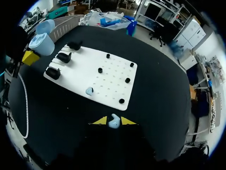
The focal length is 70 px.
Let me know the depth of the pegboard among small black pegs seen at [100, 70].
approximately 19.5 cm
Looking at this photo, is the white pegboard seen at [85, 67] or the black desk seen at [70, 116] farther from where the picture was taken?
the white pegboard
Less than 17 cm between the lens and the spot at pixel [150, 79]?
no
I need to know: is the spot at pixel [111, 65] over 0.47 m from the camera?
no
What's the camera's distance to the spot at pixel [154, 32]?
approximately 168.7 cm
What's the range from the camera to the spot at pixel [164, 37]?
approximately 148.3 cm
